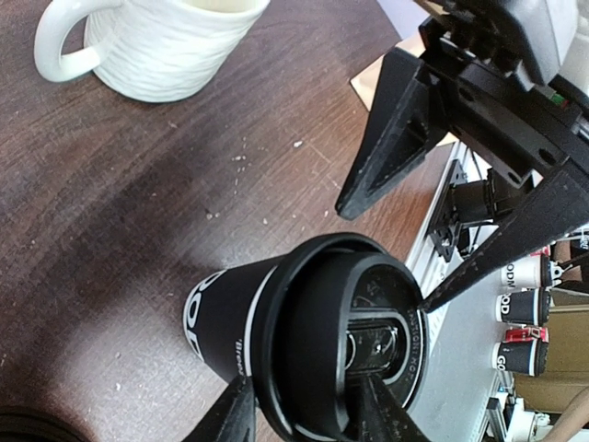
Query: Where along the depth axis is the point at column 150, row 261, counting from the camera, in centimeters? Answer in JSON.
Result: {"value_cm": 16.6}
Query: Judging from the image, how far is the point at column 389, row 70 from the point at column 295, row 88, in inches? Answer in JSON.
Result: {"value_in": 6.5}
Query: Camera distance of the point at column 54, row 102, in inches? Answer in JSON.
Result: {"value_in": 5.2}
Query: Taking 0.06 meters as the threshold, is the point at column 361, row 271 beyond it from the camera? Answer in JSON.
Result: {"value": true}
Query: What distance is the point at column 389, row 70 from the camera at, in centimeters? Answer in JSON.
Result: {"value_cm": 11.4}
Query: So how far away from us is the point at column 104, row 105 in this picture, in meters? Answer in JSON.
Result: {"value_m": 0.153}
